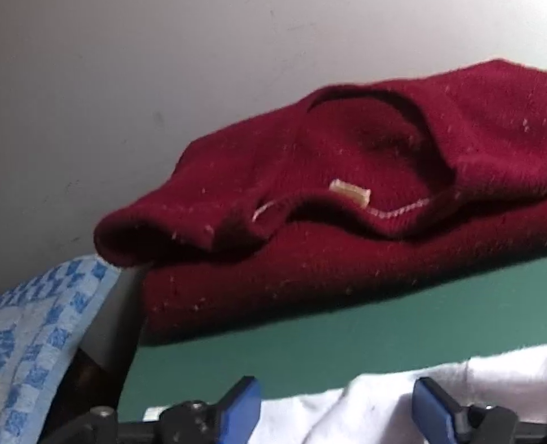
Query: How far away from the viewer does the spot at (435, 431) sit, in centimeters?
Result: 10.4 cm.
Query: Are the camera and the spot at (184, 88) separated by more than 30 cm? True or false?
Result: True.
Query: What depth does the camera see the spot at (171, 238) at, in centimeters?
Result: 23.8 cm.
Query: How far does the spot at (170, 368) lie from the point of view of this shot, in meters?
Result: 0.227 m.
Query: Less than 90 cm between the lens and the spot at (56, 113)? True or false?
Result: True.
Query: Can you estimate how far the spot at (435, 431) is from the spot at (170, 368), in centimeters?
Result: 16.5 cm.
